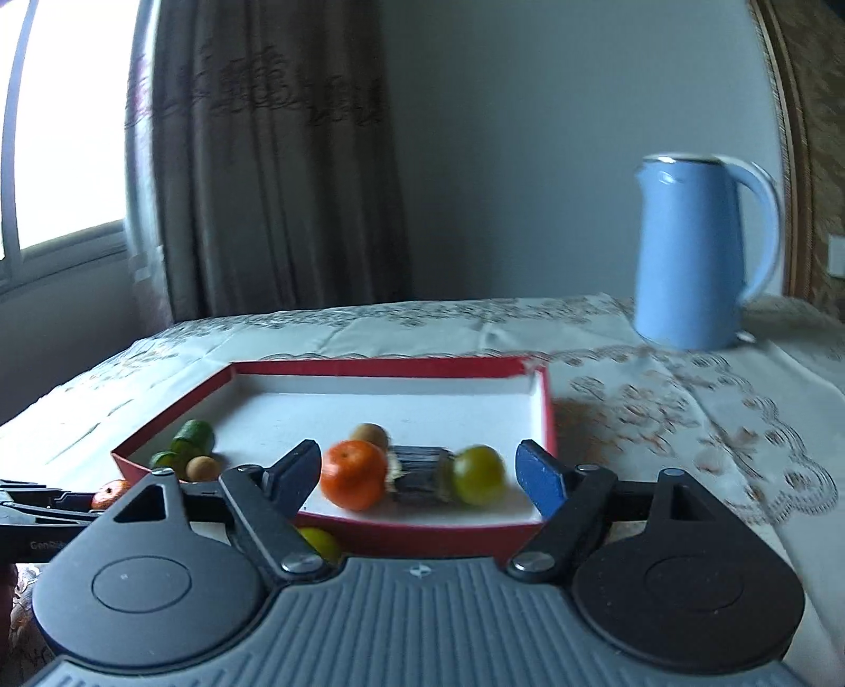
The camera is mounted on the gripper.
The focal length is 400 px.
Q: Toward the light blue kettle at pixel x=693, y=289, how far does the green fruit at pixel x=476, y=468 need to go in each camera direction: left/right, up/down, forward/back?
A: Right 0.282 meters / up 0.136 meters / forward 0.158 meters.
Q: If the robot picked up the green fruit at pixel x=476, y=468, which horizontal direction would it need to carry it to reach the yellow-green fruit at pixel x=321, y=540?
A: Left.
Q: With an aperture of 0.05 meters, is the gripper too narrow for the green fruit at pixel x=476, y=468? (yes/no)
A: No.
